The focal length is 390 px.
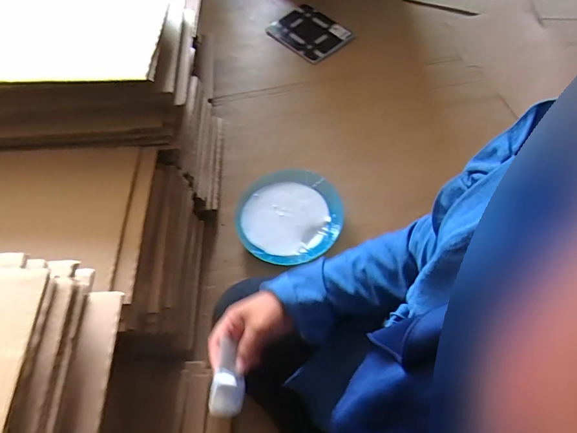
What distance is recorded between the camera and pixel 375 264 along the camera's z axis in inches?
18.91

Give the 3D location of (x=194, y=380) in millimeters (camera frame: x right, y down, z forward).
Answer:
(-160, 278, 665)

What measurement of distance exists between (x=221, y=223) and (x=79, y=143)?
323 mm

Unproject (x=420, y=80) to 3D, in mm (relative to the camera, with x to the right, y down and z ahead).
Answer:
(353, -363, 1046)

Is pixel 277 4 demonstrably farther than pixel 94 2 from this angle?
Yes

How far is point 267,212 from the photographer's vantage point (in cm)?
84.1

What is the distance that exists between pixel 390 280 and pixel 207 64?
850 millimetres

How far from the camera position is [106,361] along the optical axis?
1.372 ft

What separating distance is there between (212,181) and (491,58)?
0.932 metres

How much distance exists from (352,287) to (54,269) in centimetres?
32.8

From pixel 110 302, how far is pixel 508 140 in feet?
1.390

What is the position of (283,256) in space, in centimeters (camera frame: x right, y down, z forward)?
(-0.9, 8.0, 78.8)

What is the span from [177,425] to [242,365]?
25.6 centimetres

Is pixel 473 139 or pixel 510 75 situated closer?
pixel 473 139

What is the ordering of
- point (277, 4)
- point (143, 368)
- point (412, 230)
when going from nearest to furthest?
point (412, 230), point (143, 368), point (277, 4)

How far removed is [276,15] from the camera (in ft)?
4.194

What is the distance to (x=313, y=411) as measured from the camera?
0.542 meters

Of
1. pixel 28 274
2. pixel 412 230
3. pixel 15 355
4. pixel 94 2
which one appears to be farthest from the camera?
pixel 94 2

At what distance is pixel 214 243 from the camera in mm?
845

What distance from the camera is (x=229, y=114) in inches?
40.33

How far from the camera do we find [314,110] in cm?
100.8

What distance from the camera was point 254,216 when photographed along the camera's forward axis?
833 millimetres
